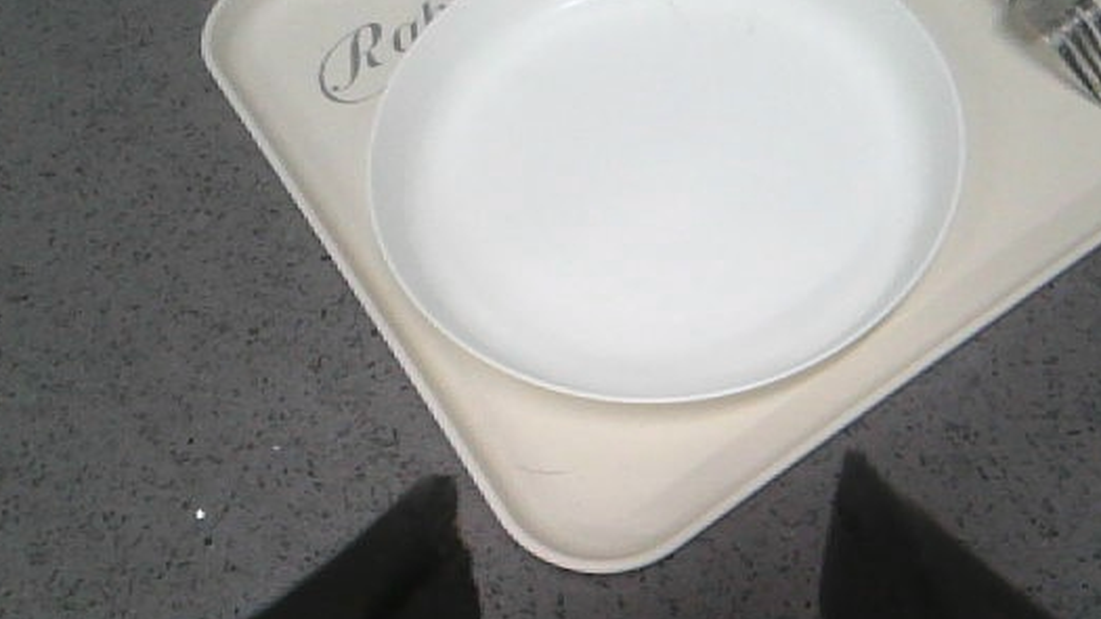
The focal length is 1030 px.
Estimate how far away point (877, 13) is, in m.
0.343
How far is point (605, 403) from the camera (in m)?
0.299
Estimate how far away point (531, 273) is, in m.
0.321
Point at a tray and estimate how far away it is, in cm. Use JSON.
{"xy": [598, 485], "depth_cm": 28.7}
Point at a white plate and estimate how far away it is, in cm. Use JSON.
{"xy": [667, 152], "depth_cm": 33.9}
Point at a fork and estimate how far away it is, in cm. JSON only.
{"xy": [1055, 5], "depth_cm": 33.9}
